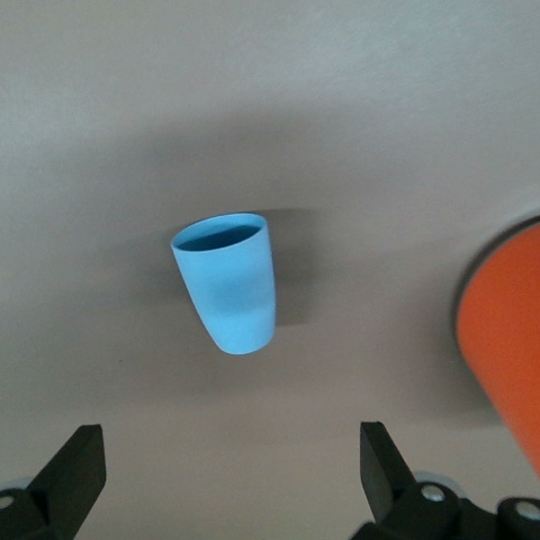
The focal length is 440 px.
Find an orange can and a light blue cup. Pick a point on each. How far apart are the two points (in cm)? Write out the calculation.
Orange can: pixel (537, 312), depth ≈ 28.1 cm
Light blue cup: pixel (222, 252), depth ≈ 31.8 cm
Gap across the image ≈ 21.2 cm
Depth gap = 31.8 - 28.1 = 3.7 cm
Total distance = sqrt(gap across the image^2 + depth gap^2) = sqrt(21.2^2 + 3.7^2) = 21.5 cm
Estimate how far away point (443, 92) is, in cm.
32.1
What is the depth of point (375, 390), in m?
0.43
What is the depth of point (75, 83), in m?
0.35
